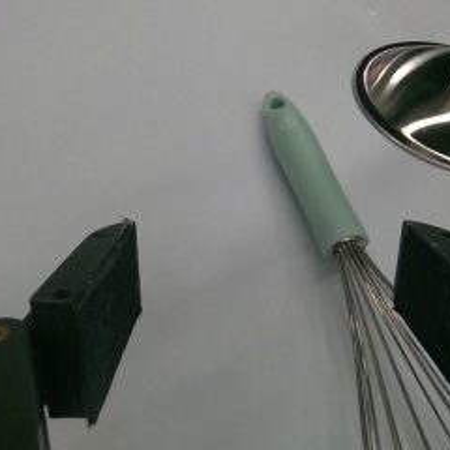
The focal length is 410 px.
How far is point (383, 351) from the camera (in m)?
0.17
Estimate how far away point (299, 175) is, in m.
0.21
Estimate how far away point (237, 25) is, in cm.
32.6
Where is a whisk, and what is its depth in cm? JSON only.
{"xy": [413, 411], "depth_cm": 16.2}
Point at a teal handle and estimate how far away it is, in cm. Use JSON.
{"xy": [334, 220], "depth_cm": 18.5}
